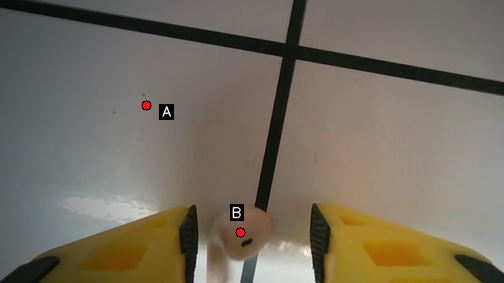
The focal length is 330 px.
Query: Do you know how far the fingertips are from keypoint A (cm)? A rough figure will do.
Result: Keypoint A is located 5 centimeters from the end effector's fingertips.
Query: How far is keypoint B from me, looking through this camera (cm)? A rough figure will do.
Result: Keypoint B appears at a camera distance of 10 centimeters.
